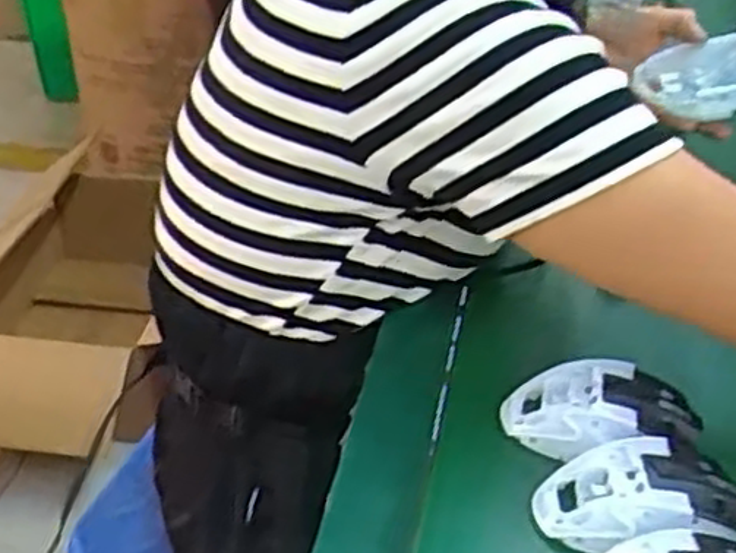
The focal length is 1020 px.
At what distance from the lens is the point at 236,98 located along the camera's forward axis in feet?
2.180

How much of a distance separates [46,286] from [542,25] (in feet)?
4.819

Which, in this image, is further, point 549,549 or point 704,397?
point 704,397

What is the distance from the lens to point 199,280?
726 millimetres

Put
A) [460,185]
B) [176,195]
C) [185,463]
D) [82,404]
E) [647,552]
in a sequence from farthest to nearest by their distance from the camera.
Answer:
[82,404]
[185,463]
[176,195]
[460,185]
[647,552]

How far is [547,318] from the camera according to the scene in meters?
0.720

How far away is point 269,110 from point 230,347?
187mm

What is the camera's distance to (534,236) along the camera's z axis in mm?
593

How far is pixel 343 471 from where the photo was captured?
2.000 feet

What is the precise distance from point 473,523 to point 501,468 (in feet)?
0.141

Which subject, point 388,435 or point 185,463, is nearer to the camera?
point 388,435

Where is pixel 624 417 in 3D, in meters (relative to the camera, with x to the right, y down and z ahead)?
(0.149, 0.082, 0.594)

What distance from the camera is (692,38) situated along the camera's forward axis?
0.866 m

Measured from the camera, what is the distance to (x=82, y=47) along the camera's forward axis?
1.910 meters

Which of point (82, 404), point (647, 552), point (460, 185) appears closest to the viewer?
point (647, 552)

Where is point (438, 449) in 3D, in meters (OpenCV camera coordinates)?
(0.043, 0.106, 0.621)

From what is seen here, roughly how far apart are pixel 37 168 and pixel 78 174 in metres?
0.410

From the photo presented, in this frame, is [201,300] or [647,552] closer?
[647,552]

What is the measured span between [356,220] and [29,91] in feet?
6.651

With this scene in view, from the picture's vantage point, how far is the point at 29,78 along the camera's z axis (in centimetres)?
252.0

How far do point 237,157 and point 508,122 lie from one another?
18.5 centimetres

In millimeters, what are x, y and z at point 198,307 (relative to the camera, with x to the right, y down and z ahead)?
(-125, 23, 742)

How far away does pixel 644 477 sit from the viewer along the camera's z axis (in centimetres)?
55.3
